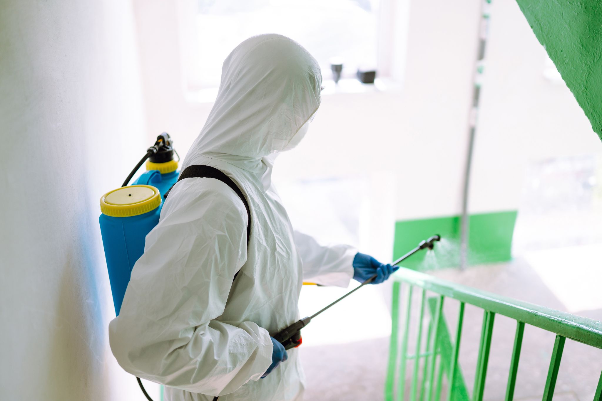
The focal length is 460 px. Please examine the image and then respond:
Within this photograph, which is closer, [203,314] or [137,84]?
[203,314]

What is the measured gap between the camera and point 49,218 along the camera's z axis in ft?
3.09

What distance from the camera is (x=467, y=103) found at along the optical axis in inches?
124

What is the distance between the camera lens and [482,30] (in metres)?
2.95

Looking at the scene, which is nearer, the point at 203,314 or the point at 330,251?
the point at 203,314

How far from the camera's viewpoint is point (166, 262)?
0.95 metres

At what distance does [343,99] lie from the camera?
116 inches

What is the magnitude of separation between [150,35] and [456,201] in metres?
2.40

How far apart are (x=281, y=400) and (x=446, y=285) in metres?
0.67

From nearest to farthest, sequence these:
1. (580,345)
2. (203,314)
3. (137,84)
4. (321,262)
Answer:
1. (203,314)
2. (321,262)
3. (137,84)
4. (580,345)

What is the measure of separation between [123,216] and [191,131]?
183 centimetres

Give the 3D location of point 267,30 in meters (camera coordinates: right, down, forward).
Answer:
(-0.21, -1.07, 2.89)

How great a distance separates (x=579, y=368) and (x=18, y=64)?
3.16m

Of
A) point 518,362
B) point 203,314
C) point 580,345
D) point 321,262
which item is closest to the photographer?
point 203,314

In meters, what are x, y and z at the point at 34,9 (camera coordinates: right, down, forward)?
(-0.54, -0.39, 0.92)

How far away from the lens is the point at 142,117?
2539 mm

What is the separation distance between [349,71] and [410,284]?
1779mm

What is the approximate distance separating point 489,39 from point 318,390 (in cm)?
250

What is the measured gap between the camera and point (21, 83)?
0.83 m

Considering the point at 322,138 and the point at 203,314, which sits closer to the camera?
the point at 203,314

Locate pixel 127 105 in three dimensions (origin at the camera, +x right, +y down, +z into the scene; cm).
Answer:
(-77, -43, 204)

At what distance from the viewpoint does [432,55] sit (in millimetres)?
2971

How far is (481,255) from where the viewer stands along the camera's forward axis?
3.66 m
